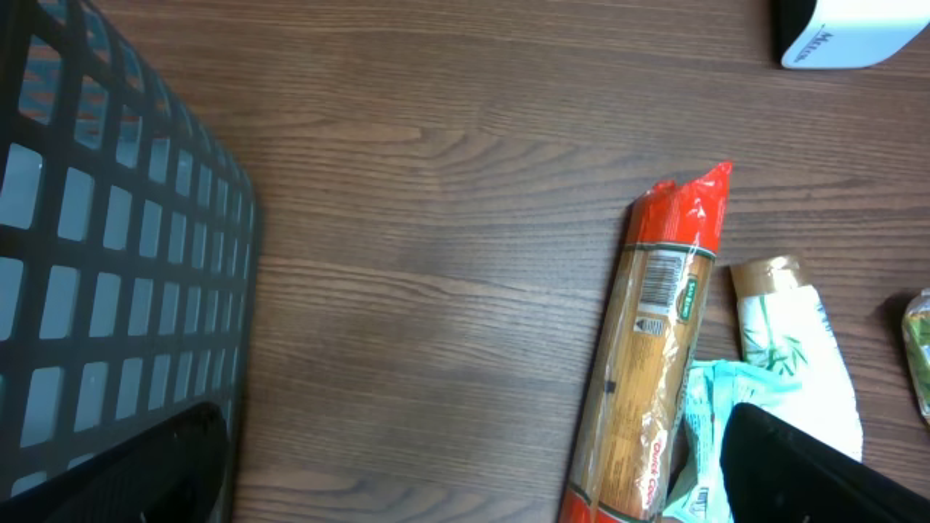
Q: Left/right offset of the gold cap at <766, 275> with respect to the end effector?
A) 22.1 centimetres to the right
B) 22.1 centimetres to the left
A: A)
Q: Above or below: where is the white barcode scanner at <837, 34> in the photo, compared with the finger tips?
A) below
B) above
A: B)
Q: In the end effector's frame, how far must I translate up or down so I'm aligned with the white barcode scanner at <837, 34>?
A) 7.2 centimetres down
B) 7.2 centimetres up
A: B)
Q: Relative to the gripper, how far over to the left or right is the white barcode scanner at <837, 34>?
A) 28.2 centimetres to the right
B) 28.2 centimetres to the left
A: A)
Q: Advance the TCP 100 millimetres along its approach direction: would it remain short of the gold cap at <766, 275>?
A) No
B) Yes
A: B)
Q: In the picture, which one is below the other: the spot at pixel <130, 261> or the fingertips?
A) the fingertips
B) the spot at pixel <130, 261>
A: A)
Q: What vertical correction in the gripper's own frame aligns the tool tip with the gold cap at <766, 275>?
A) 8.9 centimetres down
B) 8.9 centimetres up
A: A)
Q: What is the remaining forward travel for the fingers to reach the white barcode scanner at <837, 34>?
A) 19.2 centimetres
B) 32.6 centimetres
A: B)
